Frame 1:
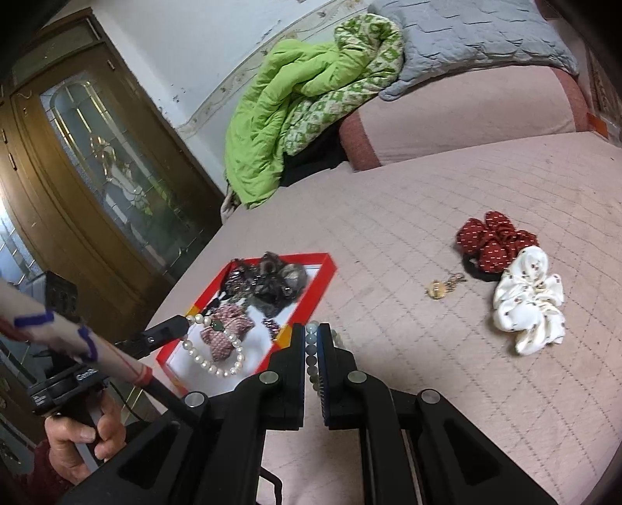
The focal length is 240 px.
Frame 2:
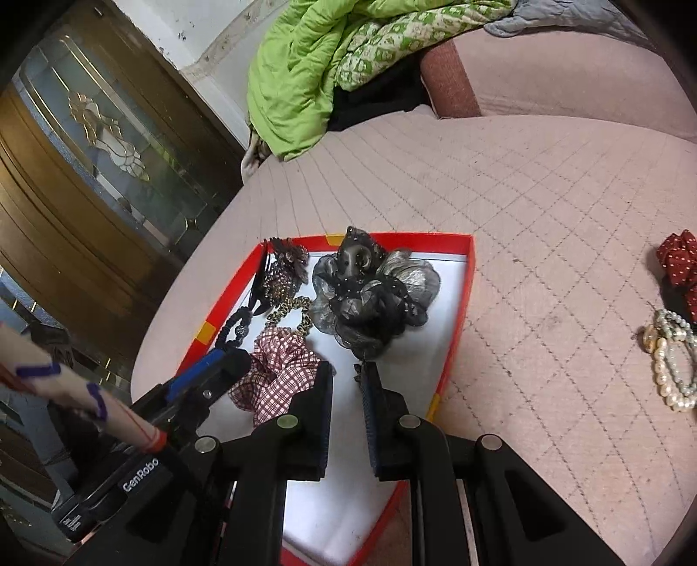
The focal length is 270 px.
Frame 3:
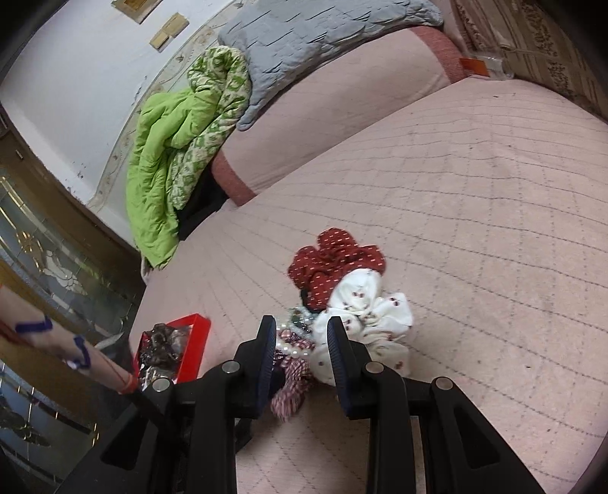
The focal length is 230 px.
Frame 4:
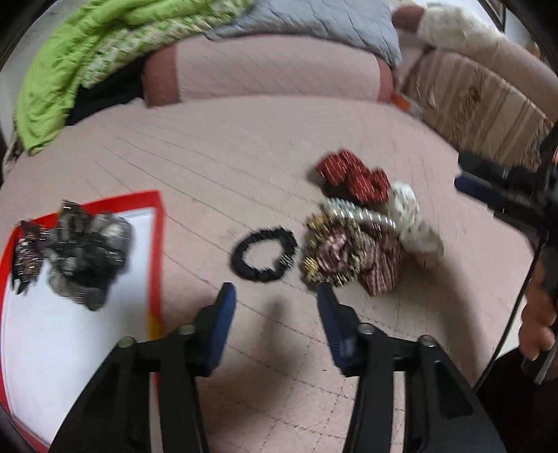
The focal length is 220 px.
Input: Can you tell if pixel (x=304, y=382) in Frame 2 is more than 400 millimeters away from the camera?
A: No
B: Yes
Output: A
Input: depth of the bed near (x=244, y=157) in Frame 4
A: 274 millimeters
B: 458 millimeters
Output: A
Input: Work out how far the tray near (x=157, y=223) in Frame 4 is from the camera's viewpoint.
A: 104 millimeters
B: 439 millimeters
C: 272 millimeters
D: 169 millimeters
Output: D
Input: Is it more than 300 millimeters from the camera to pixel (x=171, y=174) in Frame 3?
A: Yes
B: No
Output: A
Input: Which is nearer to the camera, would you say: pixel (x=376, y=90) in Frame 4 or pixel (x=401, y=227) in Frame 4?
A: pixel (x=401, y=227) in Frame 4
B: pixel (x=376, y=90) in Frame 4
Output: A
